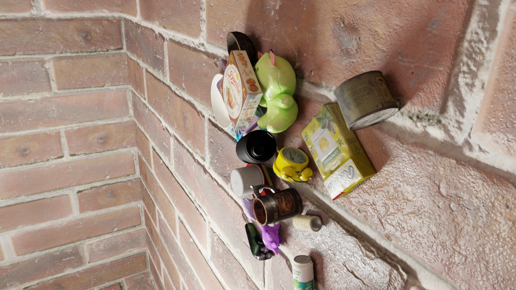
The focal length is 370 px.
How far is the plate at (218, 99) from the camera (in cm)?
123.7
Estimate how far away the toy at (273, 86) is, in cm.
89.7
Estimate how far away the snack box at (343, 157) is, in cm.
78.3
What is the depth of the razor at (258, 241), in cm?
120.3
